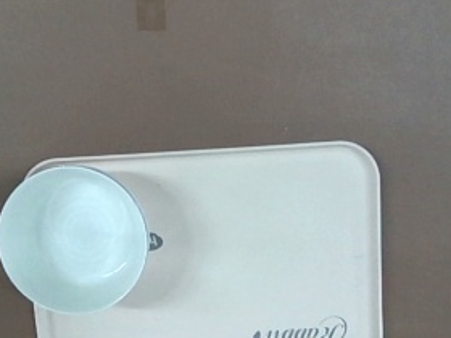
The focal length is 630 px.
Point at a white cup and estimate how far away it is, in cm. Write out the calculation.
Position in the image: (74, 237)
Edges: (11, 194), (133, 285)
Size in pixels = √((133 - 11)² + (285 - 194)²) = 152 px
Real size ≈ 12.1 cm
Distance from the camera = focal length · real size / size in pixels = 630 · 12.1 / 152 = 50.2 cm
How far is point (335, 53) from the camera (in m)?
0.521
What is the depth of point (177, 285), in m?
0.558
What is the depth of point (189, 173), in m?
0.540
